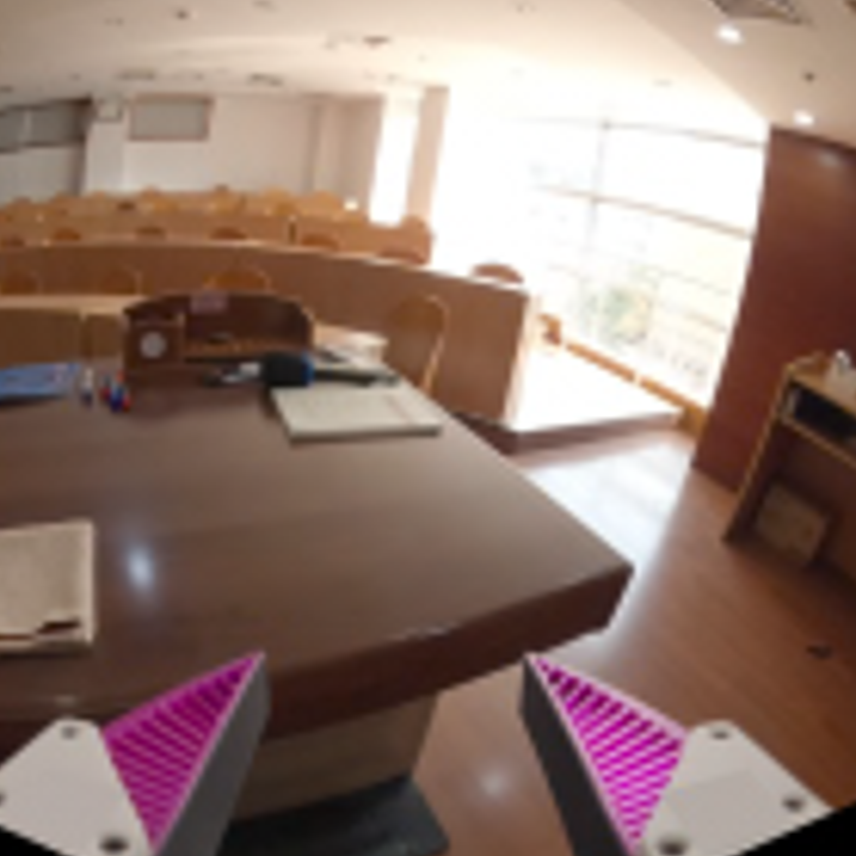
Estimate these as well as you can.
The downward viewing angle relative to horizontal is 24 deg.
